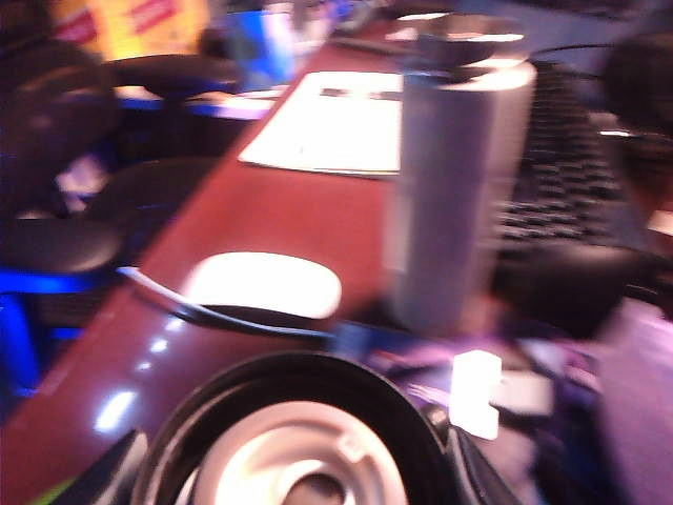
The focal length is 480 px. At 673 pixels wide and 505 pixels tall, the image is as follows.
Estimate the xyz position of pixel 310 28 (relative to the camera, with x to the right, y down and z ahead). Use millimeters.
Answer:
(-81, -567, 1228)

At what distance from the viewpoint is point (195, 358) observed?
1.086 ft

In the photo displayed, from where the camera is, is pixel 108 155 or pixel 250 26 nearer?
pixel 250 26

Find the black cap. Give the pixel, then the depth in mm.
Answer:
[454,51], 226 mm

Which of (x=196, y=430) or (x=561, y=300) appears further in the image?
(x=561, y=300)

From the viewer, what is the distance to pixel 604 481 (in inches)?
9.70

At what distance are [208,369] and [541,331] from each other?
0.733 ft

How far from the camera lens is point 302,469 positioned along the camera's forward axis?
0.313 ft

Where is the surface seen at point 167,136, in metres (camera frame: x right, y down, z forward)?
(-0.389, -0.255, 1.069)

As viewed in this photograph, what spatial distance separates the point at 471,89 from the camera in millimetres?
227

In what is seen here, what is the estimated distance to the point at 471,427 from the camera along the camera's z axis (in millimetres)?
282

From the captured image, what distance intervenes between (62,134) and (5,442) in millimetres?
731

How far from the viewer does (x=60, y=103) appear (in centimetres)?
85.9

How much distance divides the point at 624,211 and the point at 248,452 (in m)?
0.392

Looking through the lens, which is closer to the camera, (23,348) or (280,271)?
(280,271)

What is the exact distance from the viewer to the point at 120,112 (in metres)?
0.968

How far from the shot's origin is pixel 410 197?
0.280 meters

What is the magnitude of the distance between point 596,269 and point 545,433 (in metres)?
0.126
